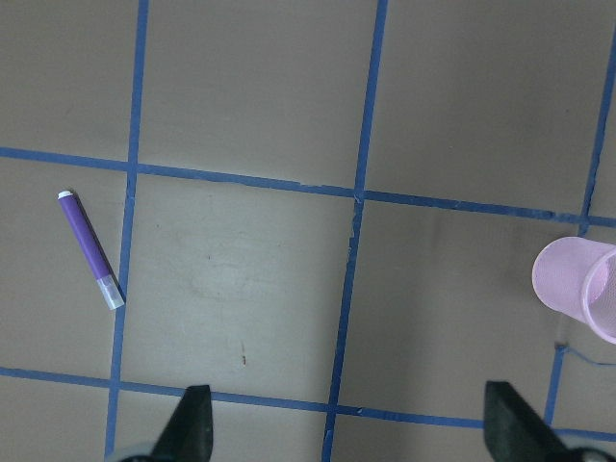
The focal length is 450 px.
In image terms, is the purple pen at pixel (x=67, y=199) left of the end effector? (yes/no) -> Yes
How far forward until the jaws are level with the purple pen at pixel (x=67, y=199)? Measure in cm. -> About 31.0 centimetres
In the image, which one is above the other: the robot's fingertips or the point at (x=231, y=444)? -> The robot's fingertips
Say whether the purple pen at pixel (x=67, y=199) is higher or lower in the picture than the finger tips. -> Higher
